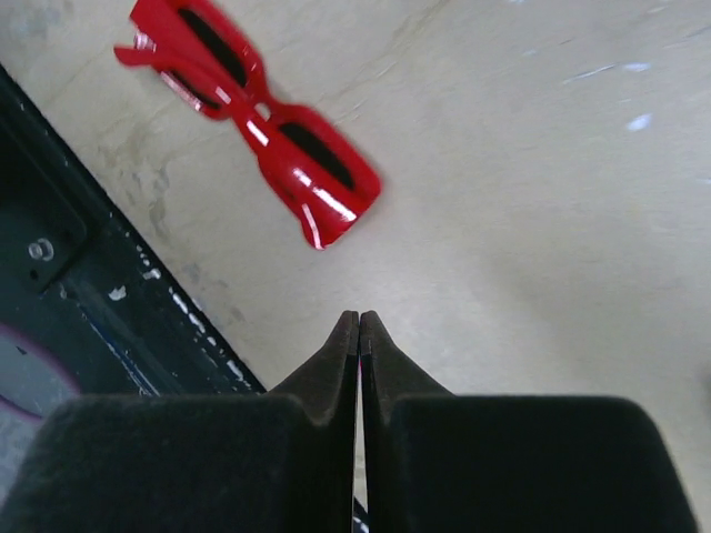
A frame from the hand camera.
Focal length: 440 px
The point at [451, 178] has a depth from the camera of 0.20 m.
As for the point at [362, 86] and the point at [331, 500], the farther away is the point at [362, 86].
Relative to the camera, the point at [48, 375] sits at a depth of 0.29 m.
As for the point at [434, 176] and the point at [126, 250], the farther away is the point at [126, 250].
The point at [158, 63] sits 0.21 m from the camera.
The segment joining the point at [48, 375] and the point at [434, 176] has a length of 0.29 m.
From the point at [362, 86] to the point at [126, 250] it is 0.17 m.
